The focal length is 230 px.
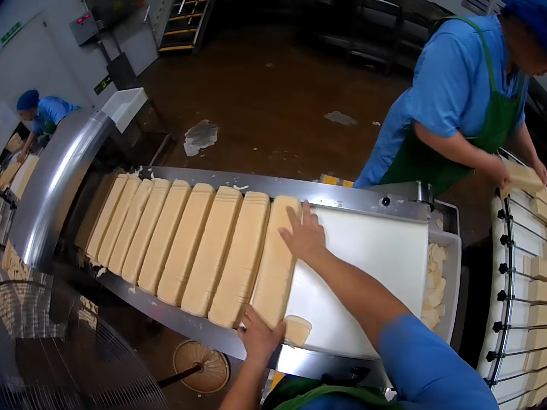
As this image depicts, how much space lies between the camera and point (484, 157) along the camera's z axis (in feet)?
1.414

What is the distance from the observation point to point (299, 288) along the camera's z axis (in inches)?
23.52

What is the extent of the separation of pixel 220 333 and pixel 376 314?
420 millimetres

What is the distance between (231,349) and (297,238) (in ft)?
1.162

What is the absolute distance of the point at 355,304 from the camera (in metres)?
0.361

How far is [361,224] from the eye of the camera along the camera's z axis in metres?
0.617

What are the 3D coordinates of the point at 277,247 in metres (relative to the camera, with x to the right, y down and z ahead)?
(0.010, 0.105, 0.571)

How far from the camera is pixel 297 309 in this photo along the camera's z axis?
0.564 meters

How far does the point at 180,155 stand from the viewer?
81.55 inches

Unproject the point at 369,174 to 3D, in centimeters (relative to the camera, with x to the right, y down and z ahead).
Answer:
(41.0, -13.5, 92.8)

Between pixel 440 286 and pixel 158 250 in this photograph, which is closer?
pixel 158 250

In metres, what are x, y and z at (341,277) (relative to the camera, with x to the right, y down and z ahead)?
(0.131, 0.140, 0.419)

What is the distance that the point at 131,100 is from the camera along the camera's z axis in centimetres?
146.3

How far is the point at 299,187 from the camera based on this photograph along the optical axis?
70.8 cm

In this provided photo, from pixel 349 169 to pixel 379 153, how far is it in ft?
3.369

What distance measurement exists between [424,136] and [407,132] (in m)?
0.179

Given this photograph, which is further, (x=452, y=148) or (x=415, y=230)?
(x=415, y=230)

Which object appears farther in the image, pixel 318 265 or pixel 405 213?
pixel 405 213

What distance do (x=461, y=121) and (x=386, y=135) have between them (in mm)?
367

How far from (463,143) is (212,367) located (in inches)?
68.55

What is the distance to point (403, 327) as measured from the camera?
0.265m
